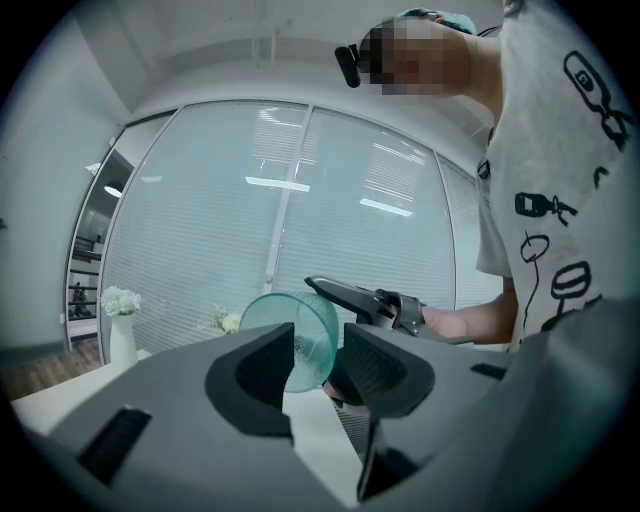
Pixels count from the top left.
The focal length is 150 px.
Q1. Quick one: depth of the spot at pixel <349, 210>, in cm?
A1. 70.8 centimeters.

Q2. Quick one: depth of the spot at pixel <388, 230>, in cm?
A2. 72.9 centimeters.

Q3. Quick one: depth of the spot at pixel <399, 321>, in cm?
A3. 14.1 centimeters.

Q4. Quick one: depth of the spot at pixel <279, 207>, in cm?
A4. 64.6 centimeters.

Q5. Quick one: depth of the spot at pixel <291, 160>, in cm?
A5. 70.5 centimeters.

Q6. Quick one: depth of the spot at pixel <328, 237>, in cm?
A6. 66.4 centimeters.

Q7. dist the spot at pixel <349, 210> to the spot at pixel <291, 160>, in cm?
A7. 40.3 centimeters.

